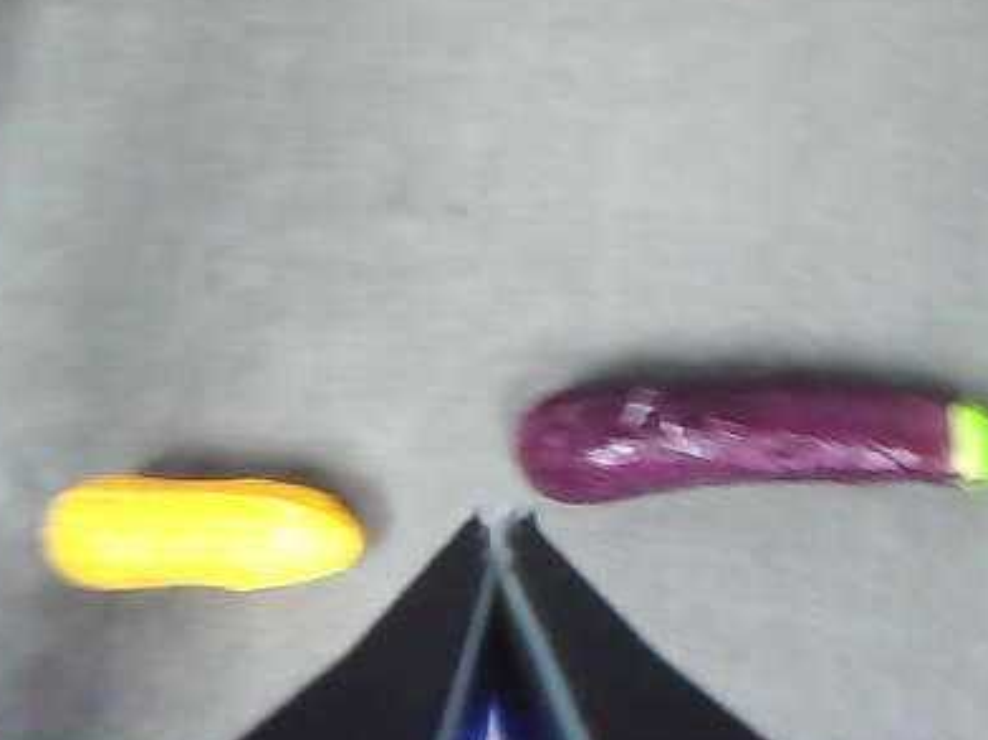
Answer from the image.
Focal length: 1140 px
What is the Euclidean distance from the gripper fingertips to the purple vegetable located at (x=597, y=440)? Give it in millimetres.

approx 243 millimetres

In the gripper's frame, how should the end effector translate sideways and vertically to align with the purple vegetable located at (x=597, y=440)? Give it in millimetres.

30 millimetres right / 99 millimetres down

